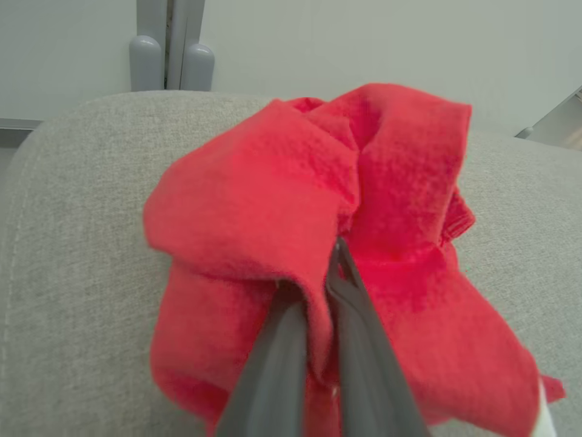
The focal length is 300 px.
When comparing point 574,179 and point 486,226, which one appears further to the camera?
point 574,179

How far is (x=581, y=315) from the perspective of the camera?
0.19 metres

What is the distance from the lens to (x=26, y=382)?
0.11m

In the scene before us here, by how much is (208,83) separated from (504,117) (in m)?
0.74

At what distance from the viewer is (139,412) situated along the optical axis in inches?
3.99

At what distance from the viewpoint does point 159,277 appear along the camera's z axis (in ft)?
0.41

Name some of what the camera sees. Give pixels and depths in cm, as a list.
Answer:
- seat (559, 243): 23.2 cm

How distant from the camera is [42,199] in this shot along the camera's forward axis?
14.5 centimetres

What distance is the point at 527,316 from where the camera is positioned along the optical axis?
0.17 meters

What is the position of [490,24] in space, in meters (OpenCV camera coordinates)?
(0.354, -0.345, 0.492)

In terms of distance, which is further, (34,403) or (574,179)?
(574,179)

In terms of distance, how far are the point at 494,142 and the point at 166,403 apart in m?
0.38

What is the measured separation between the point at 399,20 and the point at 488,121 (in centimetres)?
45.1

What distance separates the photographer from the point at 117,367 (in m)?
0.11

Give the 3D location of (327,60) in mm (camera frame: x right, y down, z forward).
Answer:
(62, -262, 489)

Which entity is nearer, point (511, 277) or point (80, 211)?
point (80, 211)

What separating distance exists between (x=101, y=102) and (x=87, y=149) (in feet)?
0.17

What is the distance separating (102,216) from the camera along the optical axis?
13.8 cm
